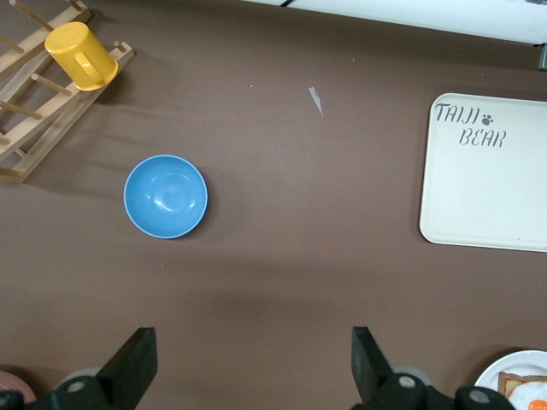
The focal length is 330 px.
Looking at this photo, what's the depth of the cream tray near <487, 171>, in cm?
58.4 cm
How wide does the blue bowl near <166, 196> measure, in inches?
5.3 in
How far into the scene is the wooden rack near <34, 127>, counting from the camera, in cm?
50.9 cm
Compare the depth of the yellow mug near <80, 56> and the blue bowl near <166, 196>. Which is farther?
The blue bowl
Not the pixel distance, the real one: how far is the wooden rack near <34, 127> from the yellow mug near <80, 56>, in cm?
14.0 cm
